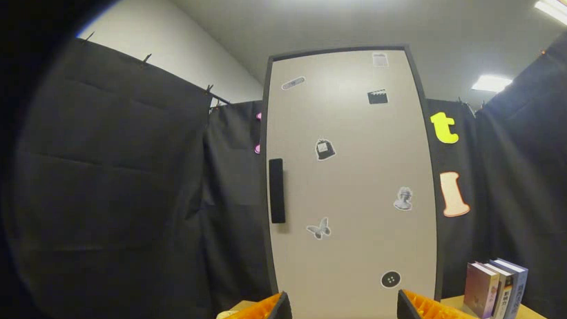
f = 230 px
The vector from the spot at 283,147 to the closed cabinet seen at 350,190 has a length of 182 mm.
Measured in 3D, the distance from the spot at 453,273 to the spot at 224,289 is 1342 mm.
The range from the camera to the closed cabinet seen at 350,190 is 429 mm.
In this image, the depth of the spot at 356,272 is roughly 384 mm.
As the crow flies, the spot at 191,167 to the spot at 416,87 is 1353 mm.
The distance between the lens and the spot at 283,147 is 502 mm.
Looking through the camera, the spot at 416,87 is about 435 mm away.
A string stretched from the spot at 401,45 to the spot at 356,272 would measure 654 mm.
